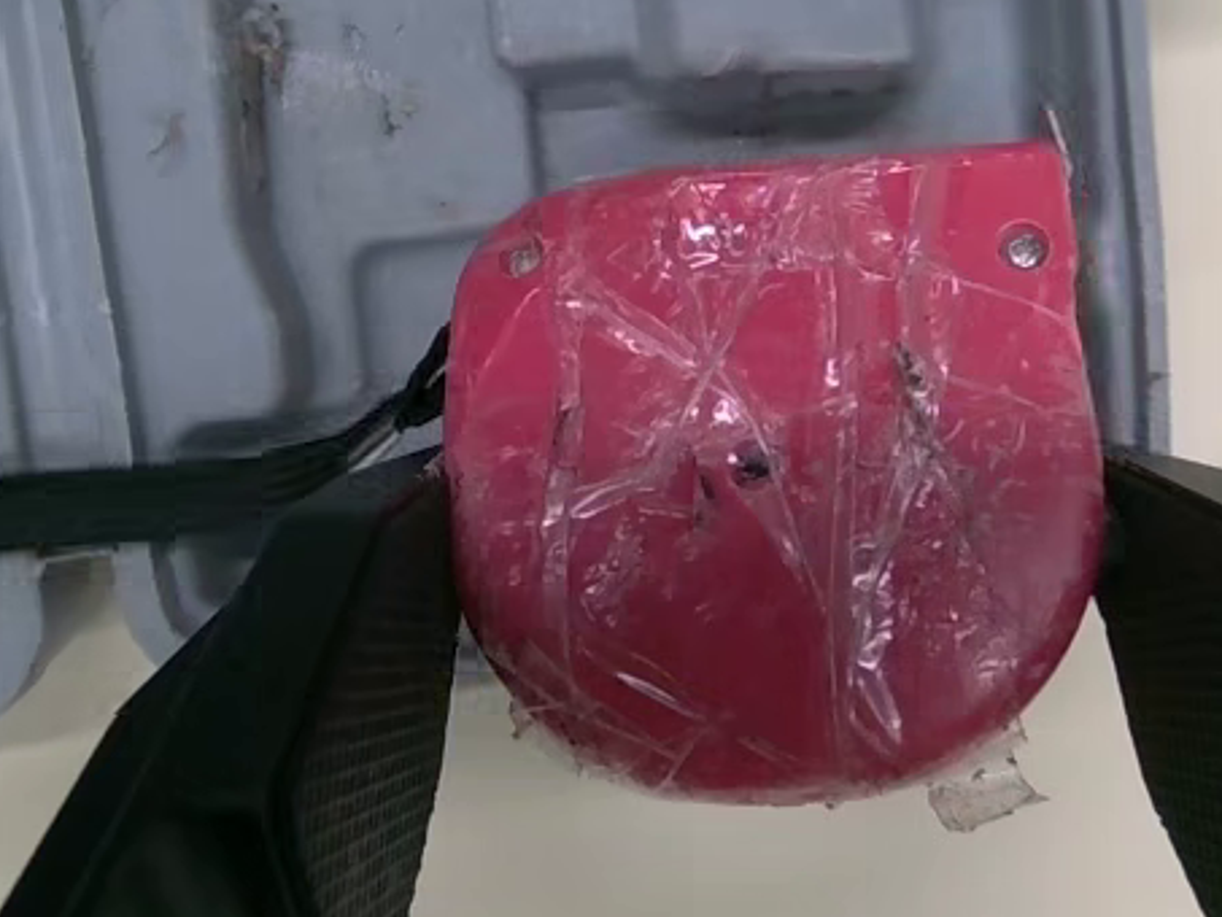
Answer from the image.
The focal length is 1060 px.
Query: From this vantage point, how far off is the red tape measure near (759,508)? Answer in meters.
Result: 0.087 m
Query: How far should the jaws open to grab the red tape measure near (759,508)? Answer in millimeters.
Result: 55 mm
